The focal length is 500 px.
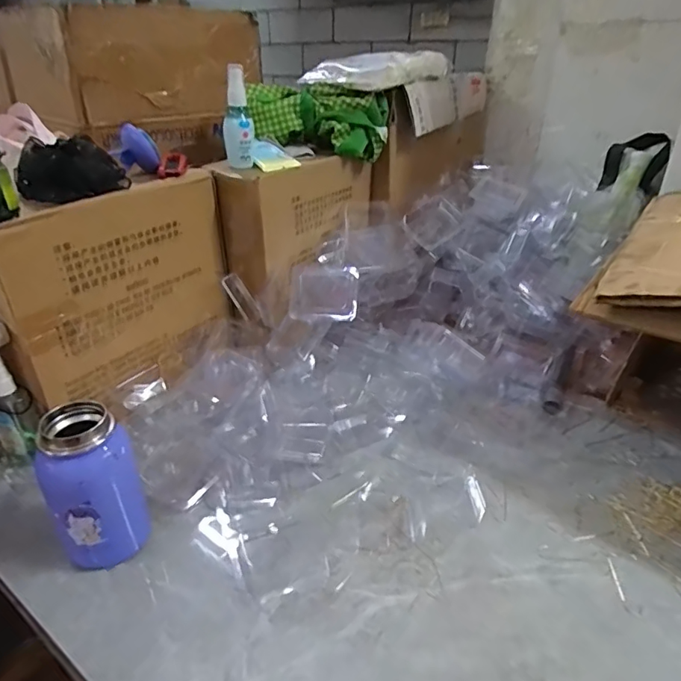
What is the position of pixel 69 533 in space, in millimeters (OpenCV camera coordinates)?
(-231, 164, 428)

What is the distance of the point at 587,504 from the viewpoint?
523 mm

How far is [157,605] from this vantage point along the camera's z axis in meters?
0.43

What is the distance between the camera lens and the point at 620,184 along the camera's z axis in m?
0.85

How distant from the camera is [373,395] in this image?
26.02 inches

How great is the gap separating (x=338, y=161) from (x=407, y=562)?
0.57 m

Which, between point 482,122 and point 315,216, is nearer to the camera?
point 315,216

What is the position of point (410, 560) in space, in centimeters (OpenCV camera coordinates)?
(6.4, 20.3, 46.3)

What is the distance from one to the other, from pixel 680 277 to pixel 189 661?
1.799 feet

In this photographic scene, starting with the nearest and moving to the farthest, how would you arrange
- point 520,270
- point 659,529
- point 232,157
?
point 659,529 → point 232,157 → point 520,270

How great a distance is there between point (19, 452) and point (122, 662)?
27.9cm

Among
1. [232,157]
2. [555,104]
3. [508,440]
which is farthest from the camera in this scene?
[555,104]

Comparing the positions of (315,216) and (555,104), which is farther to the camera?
(555,104)

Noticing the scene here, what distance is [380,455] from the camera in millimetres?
586

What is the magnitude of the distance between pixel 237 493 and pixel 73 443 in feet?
0.60

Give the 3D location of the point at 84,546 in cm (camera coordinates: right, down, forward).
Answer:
(-22.1, 17.9, 43.5)

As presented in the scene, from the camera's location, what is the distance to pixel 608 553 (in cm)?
47.0

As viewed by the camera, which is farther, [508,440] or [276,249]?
[276,249]

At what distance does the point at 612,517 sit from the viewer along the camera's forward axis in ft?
1.66

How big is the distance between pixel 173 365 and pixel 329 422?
223 millimetres

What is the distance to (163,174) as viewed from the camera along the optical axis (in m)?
0.61

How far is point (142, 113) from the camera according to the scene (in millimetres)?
831

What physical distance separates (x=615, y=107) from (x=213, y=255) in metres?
0.77
